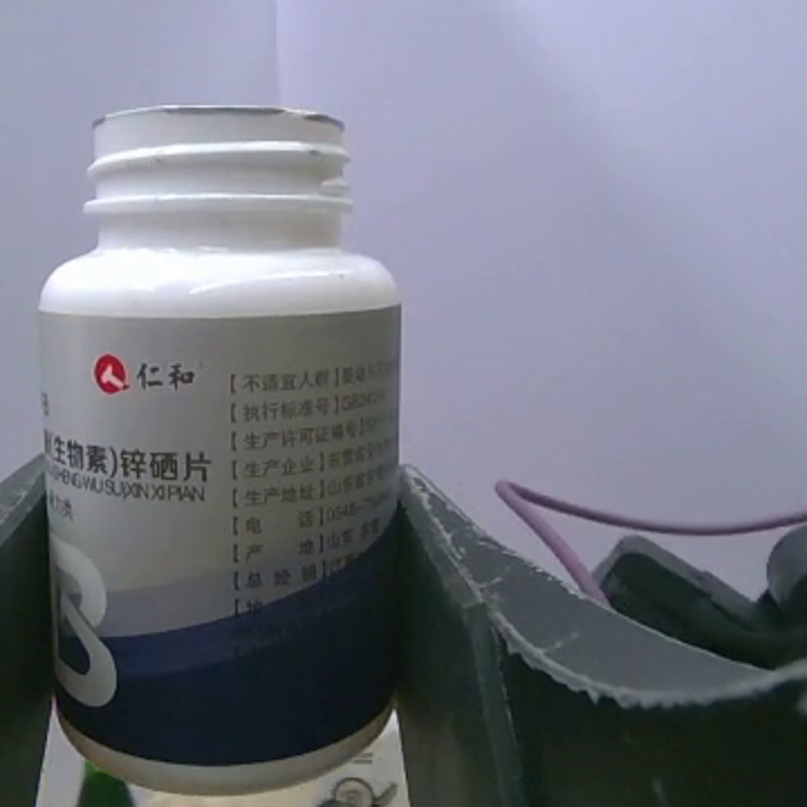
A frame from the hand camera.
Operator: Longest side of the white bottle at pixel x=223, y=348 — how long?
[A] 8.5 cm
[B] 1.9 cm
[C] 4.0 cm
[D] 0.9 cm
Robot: A
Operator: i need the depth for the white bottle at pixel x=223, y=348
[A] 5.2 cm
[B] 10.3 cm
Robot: B
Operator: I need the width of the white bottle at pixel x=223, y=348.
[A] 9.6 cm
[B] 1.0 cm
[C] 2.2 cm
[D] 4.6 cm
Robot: D
